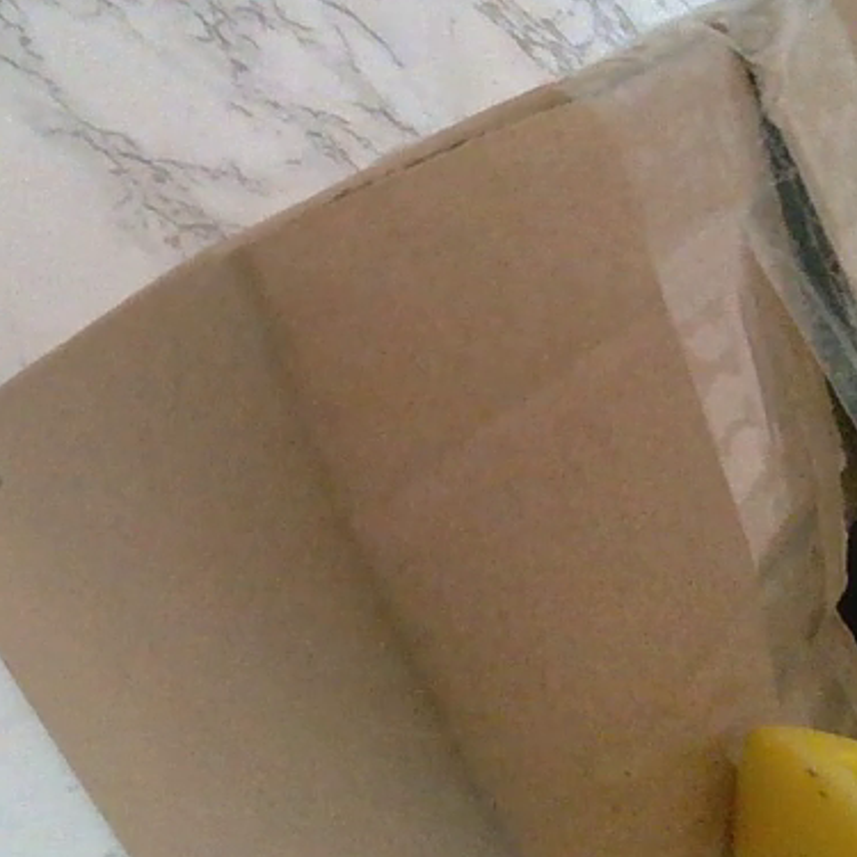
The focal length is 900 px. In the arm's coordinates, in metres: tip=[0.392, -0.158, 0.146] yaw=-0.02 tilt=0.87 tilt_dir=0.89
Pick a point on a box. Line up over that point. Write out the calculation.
Box: at (478, 519)
Spot straight below the gripper: (346, 770)
Gap right in the image ~ -0.004 m
Gap up in the image ~ 0.025 m
Image right, in the arm's axes = (cos(yaw), sin(yaw)) = (cos(-0.02), sin(-0.02)) = (1.000, -0.020)
Image up, in the arm's axes = (-sin(yaw), cos(yaw)) = (0.020, 1.000)
Move = gap right * image right + gap up * image up = -0.004 * (1.000, -0.020) + 0.025 * (0.020, 1.000) = (-0.004, 0.025) m
Goal = tip + move = (0.392, -0.158) + (-0.004, 0.025) = (0.388, -0.133) m
Length of the move = sqrt((-0.004)**2 + 0.025**2) = 0.025 m
Lined up already (within 0.02 m)? 0.025 >= 0.02, so no
